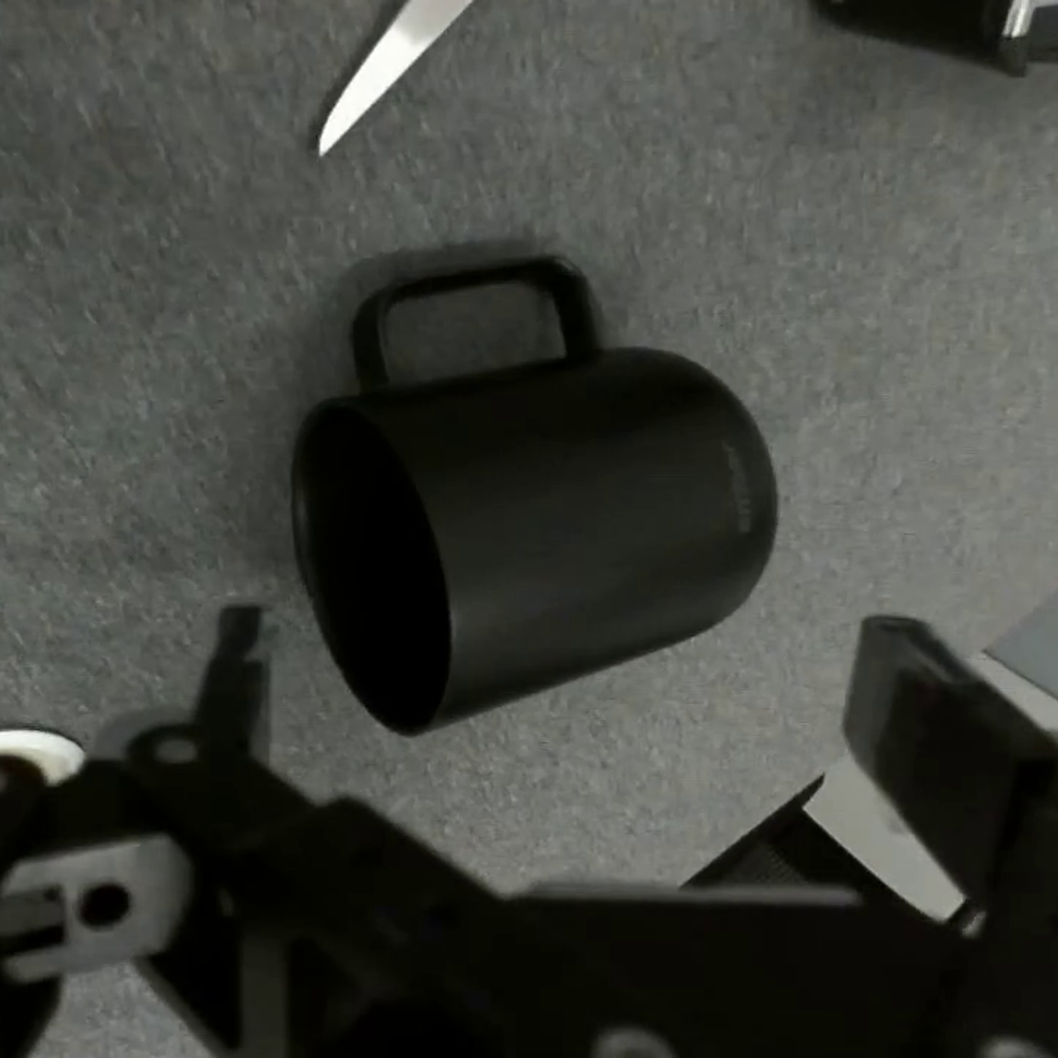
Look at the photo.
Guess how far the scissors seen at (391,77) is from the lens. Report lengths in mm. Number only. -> 248
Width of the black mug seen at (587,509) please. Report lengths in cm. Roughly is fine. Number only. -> 12
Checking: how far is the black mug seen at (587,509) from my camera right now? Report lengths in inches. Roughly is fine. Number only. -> 9
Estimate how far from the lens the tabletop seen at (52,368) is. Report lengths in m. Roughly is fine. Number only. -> 0.25
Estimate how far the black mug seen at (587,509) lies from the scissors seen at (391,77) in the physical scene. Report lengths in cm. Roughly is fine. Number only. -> 11
